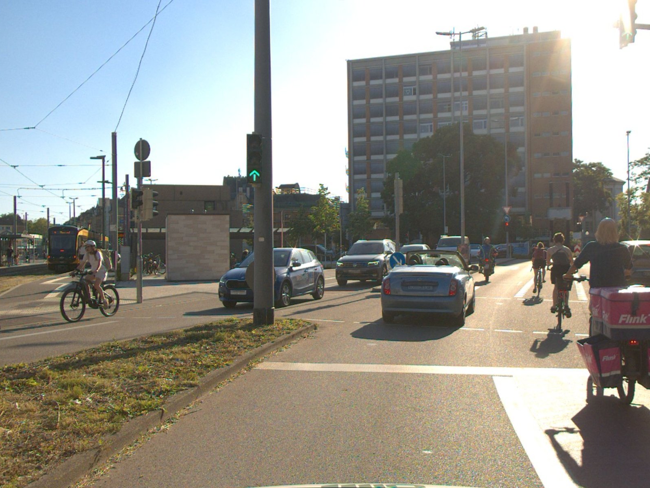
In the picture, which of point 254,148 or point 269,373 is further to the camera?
point 254,148

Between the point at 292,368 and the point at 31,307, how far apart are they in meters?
12.2

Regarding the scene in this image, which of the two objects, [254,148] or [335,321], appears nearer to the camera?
[254,148]

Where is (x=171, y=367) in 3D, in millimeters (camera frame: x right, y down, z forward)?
(-1768, 1347, 7595)

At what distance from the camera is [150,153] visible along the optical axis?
1932 centimetres

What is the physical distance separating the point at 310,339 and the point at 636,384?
17.5 feet

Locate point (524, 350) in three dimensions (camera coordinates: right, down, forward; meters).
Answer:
(2.95, 1.50, 9.64)

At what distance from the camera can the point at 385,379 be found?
295 inches

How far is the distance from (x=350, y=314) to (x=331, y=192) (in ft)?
116

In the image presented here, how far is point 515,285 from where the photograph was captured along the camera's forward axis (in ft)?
79.4

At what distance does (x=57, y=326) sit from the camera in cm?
1365

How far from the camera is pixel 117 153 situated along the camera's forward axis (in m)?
33.9

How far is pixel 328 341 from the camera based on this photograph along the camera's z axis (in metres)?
10.5

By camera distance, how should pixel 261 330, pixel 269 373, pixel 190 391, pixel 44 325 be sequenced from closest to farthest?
pixel 190 391
pixel 269 373
pixel 261 330
pixel 44 325

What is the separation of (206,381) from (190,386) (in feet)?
0.91

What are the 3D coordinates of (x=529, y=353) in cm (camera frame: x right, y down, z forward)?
(298, 151, 949)

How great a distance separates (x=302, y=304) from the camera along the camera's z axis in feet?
56.1

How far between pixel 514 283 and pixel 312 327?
52.0 ft

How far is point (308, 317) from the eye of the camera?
13.7 metres

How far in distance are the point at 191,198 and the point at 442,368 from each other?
198ft

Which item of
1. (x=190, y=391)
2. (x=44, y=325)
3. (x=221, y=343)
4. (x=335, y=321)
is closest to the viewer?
(x=190, y=391)

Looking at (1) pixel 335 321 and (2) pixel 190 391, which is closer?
(2) pixel 190 391

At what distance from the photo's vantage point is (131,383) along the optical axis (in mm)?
6692
